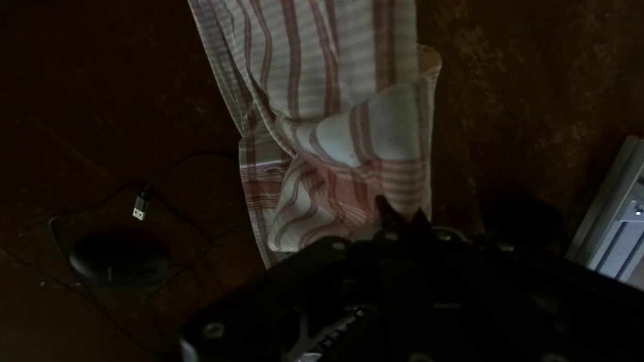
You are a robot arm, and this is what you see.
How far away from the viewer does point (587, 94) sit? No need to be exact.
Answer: 42 cm
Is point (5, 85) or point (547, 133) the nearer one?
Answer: Point (5, 85)
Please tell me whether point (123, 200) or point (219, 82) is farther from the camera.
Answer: Point (123, 200)
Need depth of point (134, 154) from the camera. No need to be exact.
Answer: 39 cm
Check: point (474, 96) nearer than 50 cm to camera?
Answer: Yes
